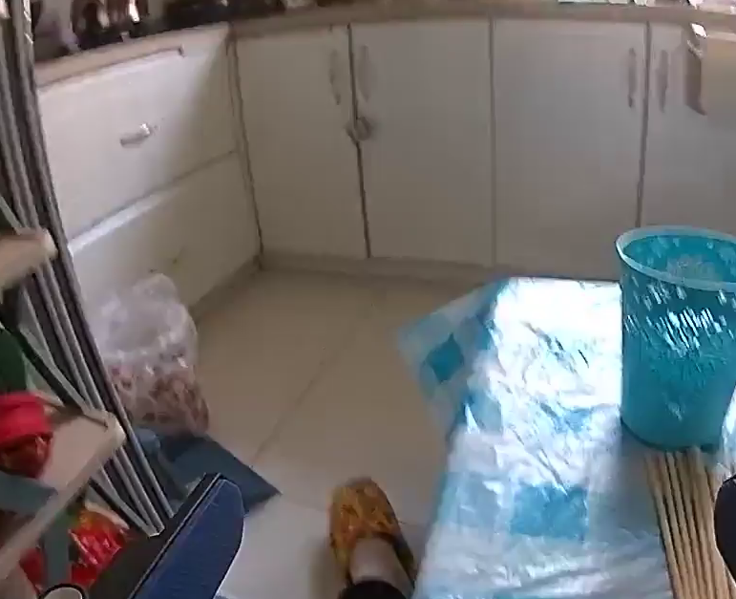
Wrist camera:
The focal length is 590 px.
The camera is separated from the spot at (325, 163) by 159.7cm.
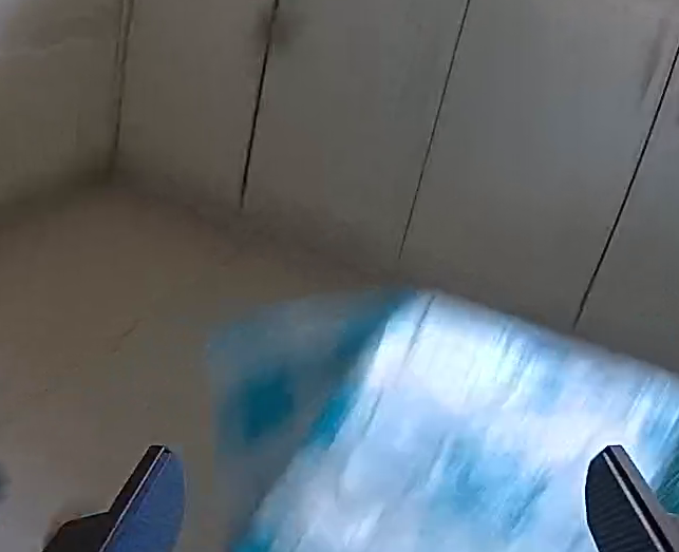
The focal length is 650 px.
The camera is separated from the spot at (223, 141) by 133.5cm.
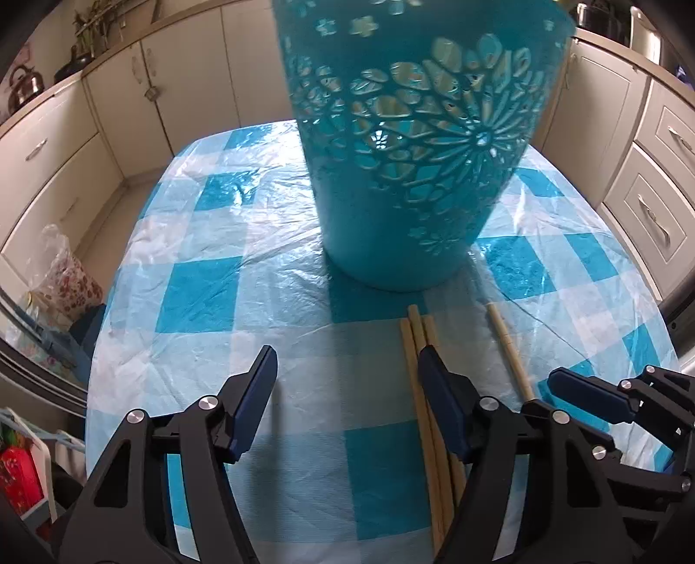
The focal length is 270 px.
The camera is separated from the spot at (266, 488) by 8.6cm.
